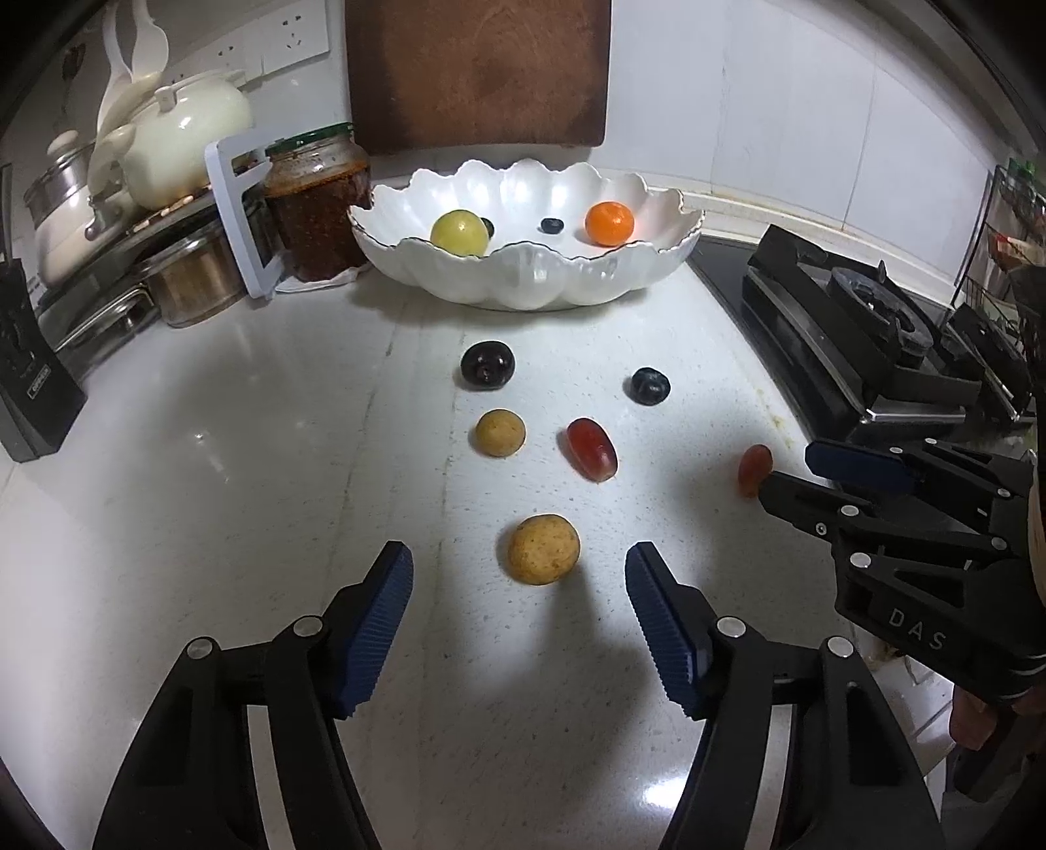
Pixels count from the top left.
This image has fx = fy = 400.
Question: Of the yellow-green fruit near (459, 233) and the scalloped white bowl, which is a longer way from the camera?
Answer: yellow-green fruit

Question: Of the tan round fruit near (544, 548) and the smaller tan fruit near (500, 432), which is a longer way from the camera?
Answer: smaller tan fruit

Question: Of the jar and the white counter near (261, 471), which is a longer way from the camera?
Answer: jar

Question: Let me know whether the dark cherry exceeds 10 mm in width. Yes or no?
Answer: Yes

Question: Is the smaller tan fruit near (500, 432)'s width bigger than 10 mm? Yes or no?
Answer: Yes

